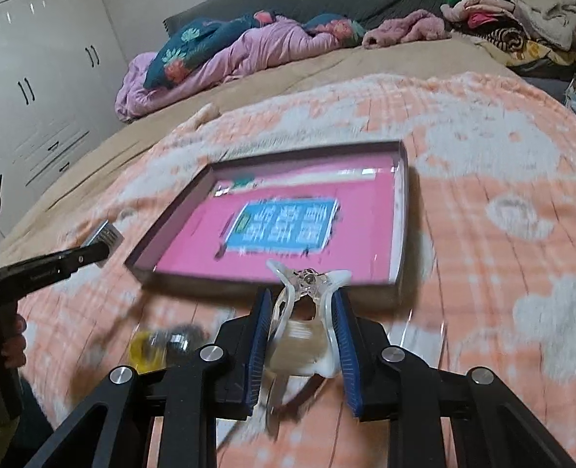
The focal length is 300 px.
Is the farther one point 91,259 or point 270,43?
point 270,43

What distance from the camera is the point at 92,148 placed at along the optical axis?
2.143m

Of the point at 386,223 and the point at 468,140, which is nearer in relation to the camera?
the point at 386,223

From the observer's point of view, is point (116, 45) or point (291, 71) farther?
point (116, 45)

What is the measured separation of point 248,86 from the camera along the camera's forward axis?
1.134 meters

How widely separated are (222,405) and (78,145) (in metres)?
2.745

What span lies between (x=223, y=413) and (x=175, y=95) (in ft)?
5.602

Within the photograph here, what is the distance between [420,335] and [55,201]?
3.925 ft

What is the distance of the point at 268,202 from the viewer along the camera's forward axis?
383 millimetres

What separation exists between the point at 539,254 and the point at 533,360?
10.5cm

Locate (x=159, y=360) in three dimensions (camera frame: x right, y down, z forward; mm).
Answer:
(-108, 106, 220)

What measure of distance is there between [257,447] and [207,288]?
15.2cm

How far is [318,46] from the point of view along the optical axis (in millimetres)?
1280

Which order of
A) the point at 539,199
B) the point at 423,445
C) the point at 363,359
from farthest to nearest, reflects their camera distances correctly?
the point at 539,199 > the point at 363,359 > the point at 423,445

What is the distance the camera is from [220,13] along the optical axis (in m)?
1.739

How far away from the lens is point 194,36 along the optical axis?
133.1 cm

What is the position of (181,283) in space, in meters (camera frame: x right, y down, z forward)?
(-0.108, 0.051, 0.288)

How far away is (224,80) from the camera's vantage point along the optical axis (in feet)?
4.721

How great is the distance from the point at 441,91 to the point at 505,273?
51.0 cm

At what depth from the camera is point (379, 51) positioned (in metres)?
1.059

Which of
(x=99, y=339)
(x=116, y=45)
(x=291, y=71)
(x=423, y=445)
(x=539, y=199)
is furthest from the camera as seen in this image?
(x=116, y=45)

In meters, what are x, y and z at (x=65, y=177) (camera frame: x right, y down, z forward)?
(-1.079, -0.258, 1.135)

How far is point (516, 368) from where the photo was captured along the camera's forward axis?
146mm
